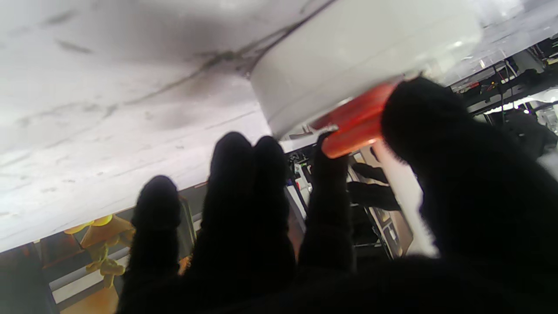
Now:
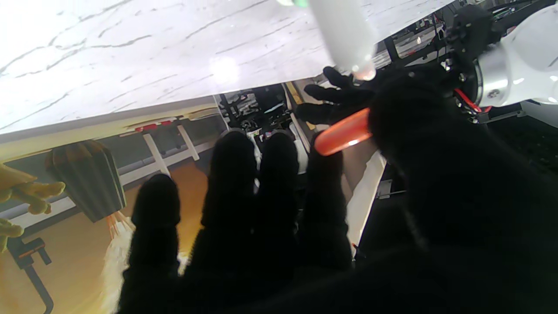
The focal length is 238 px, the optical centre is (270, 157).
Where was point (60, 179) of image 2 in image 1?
hidden
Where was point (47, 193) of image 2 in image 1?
hidden
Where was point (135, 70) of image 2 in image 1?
hidden
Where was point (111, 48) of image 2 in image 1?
hidden
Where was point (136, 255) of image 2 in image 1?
on the gripper
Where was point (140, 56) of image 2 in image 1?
hidden
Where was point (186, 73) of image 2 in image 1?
hidden
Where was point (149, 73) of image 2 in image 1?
hidden
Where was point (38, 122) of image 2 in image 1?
hidden
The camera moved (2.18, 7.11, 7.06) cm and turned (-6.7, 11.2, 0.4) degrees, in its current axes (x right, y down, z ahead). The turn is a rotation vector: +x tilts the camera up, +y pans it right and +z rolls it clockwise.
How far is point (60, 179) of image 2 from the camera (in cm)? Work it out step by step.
Same point in image 1: hidden, so can't triangulate
Depth ≈ 51.7 cm
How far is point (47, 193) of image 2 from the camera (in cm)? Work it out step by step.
Same point in image 1: hidden, so can't triangulate
Depth ≈ 49.4 cm
